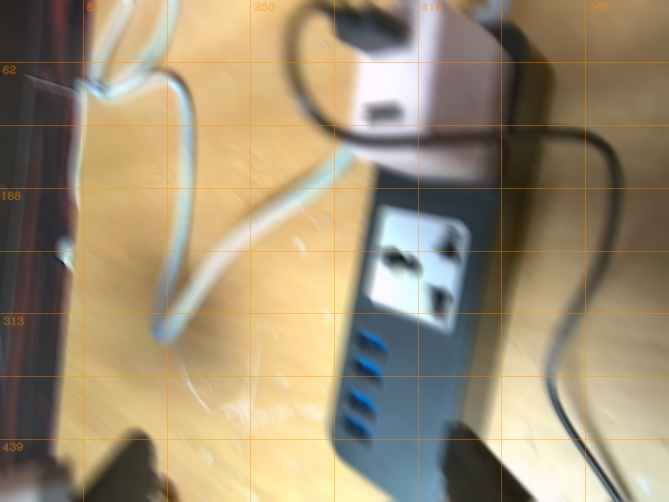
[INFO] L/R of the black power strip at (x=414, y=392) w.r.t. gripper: right
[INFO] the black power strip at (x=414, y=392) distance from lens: 148 mm
